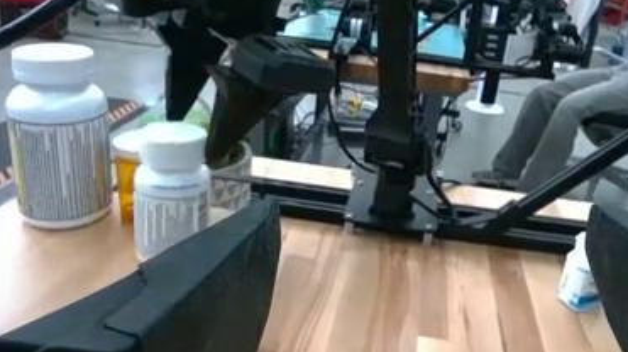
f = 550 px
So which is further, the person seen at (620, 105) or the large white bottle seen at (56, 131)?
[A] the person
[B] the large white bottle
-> A
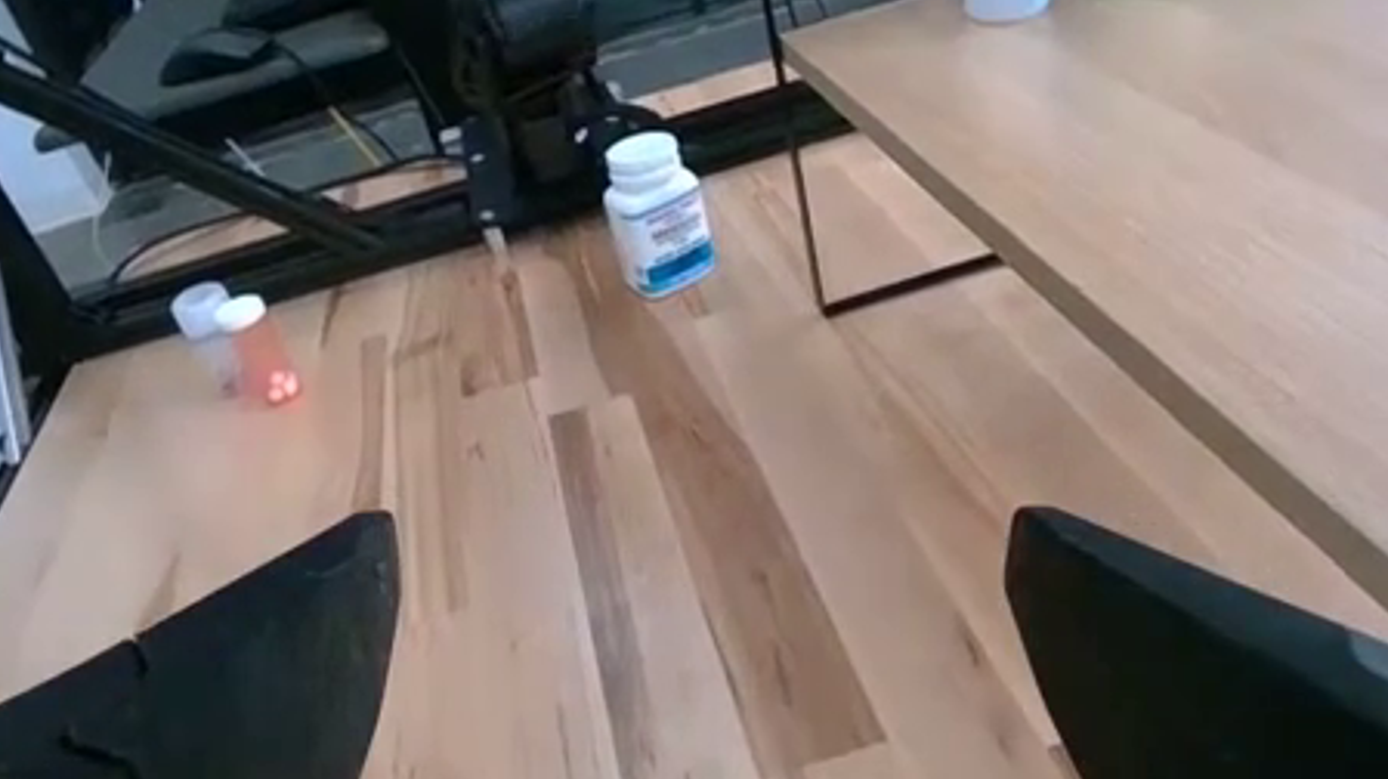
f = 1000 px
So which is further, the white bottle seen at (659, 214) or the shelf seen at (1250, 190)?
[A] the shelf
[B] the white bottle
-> B
